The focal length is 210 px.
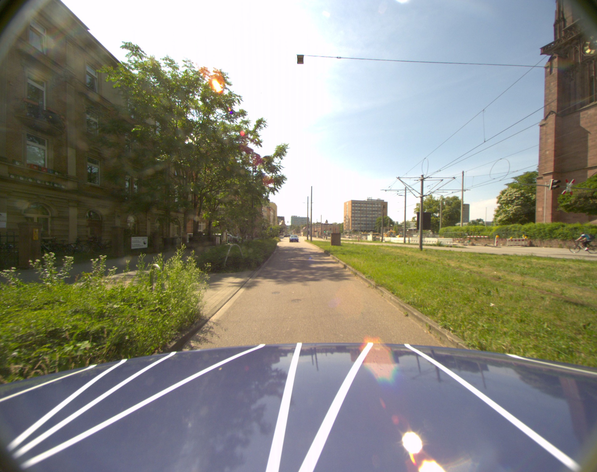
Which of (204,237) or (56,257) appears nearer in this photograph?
(56,257)

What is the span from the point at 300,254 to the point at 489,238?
32.8 meters

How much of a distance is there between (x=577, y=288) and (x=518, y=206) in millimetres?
60250

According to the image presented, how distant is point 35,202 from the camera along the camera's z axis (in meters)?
12.5

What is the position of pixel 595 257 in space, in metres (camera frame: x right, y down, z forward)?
(24.79, 1.56, 17.58)

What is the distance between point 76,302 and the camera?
330cm

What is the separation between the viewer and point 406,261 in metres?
12.4

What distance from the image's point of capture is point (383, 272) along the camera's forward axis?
8.61m

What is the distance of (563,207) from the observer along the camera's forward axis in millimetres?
21509

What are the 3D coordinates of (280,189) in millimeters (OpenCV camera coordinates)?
(-1905, -4920, 21324)

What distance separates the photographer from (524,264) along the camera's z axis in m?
12.5

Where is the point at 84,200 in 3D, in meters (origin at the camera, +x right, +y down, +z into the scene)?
(-16.02, -2.80, 15.63)

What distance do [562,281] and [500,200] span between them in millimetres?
59389

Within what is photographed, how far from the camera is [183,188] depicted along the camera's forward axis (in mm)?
14721

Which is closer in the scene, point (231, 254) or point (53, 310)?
point (53, 310)

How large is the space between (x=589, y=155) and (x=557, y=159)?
3.12 metres

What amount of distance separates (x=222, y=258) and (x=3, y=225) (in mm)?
12579

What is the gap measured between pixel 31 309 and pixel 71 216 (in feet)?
56.2

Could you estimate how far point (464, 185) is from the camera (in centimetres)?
3965

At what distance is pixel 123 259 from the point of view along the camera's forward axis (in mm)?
11729

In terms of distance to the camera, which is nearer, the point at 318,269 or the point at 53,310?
the point at 53,310

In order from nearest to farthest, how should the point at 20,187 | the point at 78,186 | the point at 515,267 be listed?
1. the point at 515,267
2. the point at 20,187
3. the point at 78,186

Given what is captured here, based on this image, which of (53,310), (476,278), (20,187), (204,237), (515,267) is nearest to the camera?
(53,310)
